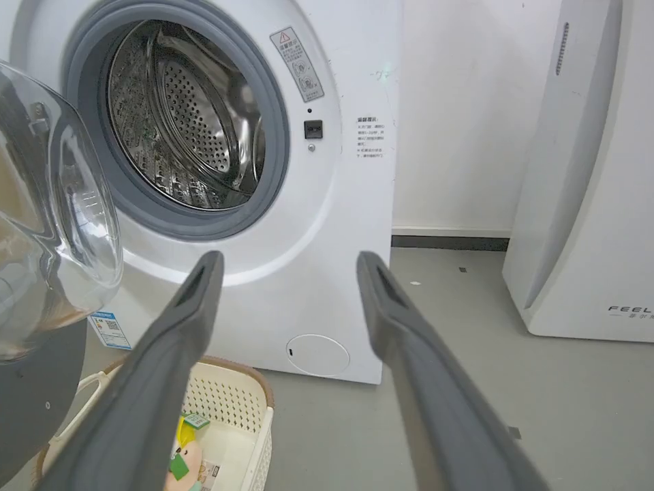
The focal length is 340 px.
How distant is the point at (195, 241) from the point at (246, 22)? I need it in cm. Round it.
approx 32 centimeters
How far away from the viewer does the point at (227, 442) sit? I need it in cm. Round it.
Depth: 55 centimeters.
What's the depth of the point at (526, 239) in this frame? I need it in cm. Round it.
Approximately 74 centimeters.
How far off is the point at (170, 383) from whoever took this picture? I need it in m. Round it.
The depth is 0.07 meters.
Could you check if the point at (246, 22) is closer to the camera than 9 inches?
No
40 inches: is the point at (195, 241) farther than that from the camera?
No
